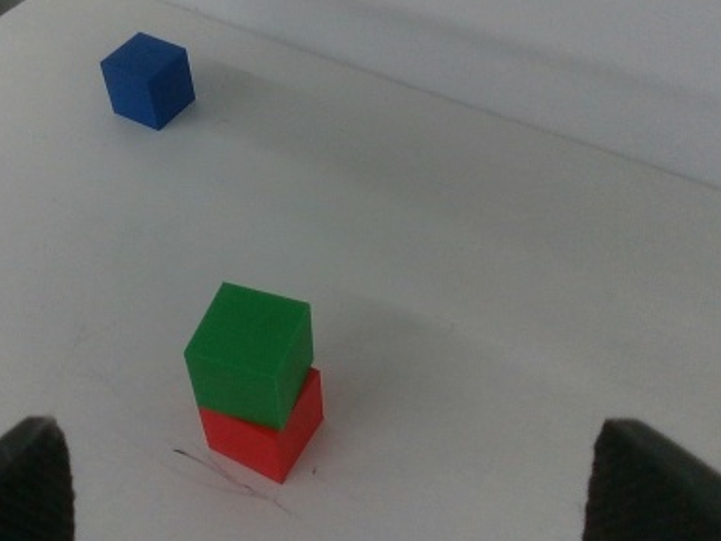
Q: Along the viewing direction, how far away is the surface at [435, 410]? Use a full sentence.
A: The estimated depth of the surface at [435, 410] from the camera is 0.515m.
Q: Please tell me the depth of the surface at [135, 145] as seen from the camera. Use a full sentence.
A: Measured from the camera, the surface at [135, 145] is 0.683m away.
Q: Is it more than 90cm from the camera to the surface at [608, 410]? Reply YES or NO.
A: NO
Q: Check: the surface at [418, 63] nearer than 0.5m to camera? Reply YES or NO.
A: NO
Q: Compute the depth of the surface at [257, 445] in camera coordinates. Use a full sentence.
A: From where the picture was taken, the surface at [257, 445] is about 0.463m away.
